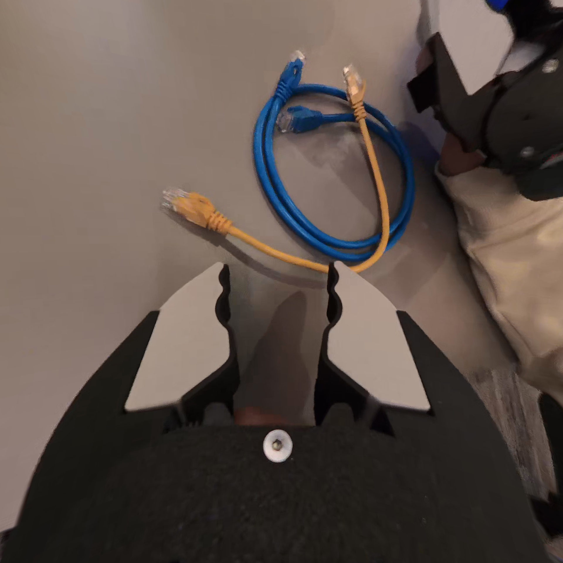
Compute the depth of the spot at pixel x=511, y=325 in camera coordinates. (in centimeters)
~23.8 centimeters
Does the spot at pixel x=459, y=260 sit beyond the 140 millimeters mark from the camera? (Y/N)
Y
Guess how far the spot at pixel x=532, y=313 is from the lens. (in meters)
~0.224 meters
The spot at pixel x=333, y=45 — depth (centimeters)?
~22.5 centimeters
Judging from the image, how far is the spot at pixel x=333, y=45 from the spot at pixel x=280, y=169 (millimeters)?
~159 millimeters
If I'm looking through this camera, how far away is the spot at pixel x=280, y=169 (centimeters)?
~17.5 centimeters
